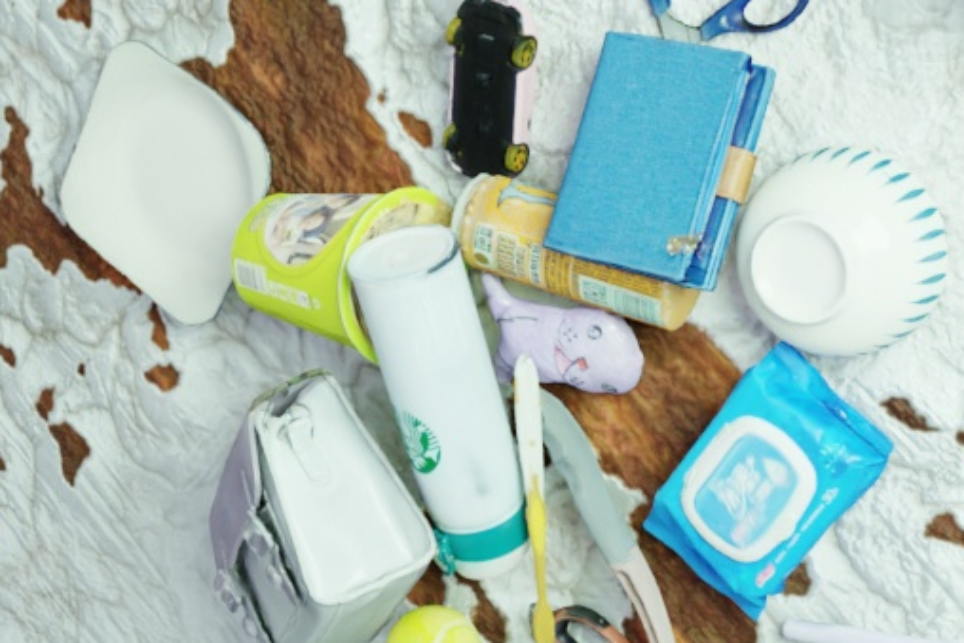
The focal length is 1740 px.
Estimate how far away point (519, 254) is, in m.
0.99
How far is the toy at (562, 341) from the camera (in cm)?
105.4
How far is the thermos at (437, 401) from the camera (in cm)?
105.4
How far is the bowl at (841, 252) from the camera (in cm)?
94.2
